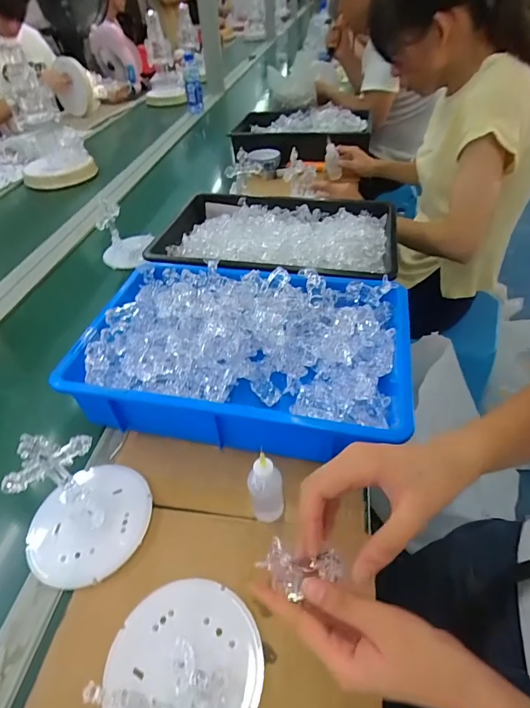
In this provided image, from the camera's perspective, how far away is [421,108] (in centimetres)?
144.7

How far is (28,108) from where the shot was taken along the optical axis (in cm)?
117.7

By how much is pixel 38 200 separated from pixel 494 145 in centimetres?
124.4

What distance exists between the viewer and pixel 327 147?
106.9 cm

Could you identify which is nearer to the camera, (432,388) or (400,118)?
(432,388)

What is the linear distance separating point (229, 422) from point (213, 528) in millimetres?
112

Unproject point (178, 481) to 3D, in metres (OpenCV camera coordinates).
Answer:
(-0.100, 0.147, 0.463)

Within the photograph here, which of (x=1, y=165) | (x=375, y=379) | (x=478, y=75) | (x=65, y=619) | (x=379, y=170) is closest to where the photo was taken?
(x=65, y=619)

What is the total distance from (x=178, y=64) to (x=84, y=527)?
2561mm

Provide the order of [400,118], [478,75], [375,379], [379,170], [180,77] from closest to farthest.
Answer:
[375,379]
[478,75]
[379,170]
[400,118]
[180,77]

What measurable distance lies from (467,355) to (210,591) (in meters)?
0.866

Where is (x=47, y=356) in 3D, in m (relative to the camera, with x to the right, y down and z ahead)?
(-0.429, 0.006, 0.788)

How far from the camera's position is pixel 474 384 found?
1.018 metres

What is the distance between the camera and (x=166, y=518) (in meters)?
0.434

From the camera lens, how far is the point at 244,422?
0.429 metres

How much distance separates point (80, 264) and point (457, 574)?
0.820 m

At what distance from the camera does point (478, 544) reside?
48.1 cm

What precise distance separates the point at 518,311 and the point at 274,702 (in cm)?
160.5

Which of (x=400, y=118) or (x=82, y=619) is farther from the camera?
(x=400, y=118)

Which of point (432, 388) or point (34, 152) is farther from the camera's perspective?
point (34, 152)

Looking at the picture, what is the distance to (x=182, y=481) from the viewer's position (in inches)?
18.23

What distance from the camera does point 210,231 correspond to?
73.0cm

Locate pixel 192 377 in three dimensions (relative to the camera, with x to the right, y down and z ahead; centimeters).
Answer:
(-9.3, 3.0, 51.5)
